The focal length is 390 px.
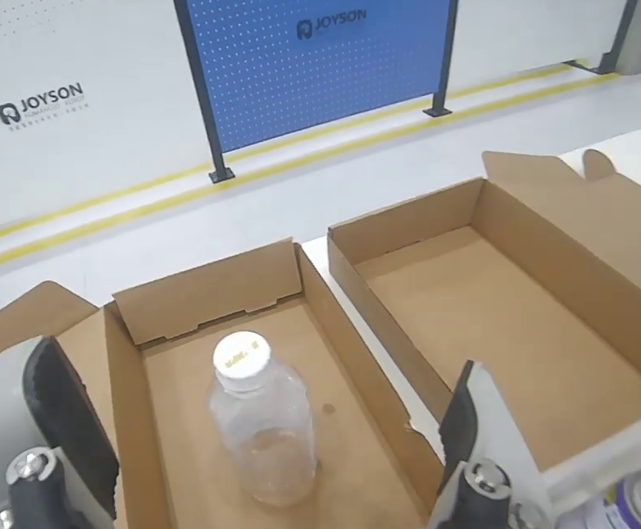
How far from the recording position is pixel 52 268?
6.043 ft

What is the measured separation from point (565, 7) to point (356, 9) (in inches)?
57.11

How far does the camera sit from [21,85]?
69.09 inches

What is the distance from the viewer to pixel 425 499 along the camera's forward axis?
0.963ft

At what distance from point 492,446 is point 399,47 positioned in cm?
277.6

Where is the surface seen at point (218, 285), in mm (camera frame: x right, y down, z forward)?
(-111, 22, 428)

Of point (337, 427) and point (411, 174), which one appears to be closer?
point (337, 427)

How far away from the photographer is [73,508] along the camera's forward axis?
6.7 cm

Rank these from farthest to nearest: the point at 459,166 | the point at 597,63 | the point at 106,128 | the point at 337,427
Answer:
1. the point at 597,63
2. the point at 459,166
3. the point at 106,128
4. the point at 337,427

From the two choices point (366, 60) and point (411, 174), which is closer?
point (411, 174)

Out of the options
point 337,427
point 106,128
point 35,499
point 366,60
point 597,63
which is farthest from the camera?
point 597,63

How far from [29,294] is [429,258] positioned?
0.45 metres

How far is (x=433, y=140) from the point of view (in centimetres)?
252.7

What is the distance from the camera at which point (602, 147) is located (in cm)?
70.2

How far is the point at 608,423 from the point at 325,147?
92.72 inches

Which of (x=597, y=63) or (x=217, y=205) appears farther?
(x=597, y=63)

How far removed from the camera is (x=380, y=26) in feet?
7.89

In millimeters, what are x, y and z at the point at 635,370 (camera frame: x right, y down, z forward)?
(300, 99, 388)

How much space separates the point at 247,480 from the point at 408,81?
9.185 feet

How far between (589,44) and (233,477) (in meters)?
3.73

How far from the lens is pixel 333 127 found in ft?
8.89

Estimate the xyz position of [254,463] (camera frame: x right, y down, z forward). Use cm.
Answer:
(-4.0, 12.6, 23.0)

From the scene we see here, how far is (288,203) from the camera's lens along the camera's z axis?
2132 mm
